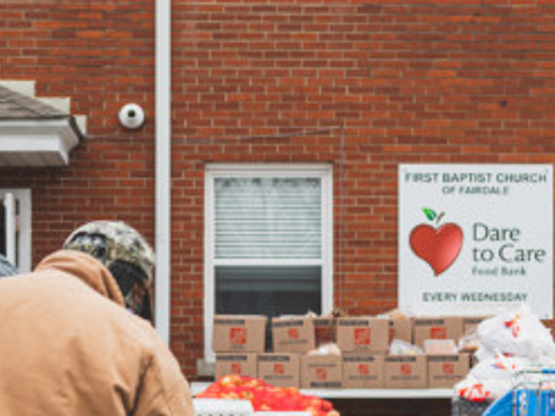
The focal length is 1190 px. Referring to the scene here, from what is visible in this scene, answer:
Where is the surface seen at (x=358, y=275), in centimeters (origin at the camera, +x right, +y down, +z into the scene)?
(76, 64, 1123)

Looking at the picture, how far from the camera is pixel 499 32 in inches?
451

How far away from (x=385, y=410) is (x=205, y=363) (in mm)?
1734

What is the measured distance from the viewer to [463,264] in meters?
11.3

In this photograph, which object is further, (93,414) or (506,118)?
(506,118)

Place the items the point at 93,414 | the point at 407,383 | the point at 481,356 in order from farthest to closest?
1. the point at 407,383
2. the point at 481,356
3. the point at 93,414

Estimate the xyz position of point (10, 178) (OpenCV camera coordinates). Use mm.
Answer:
(-2475, -270, 11012)

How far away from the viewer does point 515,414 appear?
23.7 ft

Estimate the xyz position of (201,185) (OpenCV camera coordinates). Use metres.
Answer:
(-0.72, -0.21, 11.19)

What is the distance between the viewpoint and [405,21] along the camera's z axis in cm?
1141

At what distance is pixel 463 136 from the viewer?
11373mm

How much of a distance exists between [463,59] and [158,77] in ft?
9.45

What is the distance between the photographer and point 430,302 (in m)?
11.2

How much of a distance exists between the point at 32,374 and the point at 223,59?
29.5ft

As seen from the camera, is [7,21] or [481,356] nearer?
[481,356]

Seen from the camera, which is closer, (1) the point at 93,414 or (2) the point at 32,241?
(1) the point at 93,414

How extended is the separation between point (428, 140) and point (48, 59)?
11.9ft

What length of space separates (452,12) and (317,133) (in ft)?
5.63

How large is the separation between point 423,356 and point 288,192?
2.07m

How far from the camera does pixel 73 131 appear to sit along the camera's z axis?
34.5 feet

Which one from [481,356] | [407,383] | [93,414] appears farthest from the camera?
[407,383]

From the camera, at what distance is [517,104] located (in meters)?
11.4

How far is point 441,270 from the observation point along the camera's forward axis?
37.0 ft
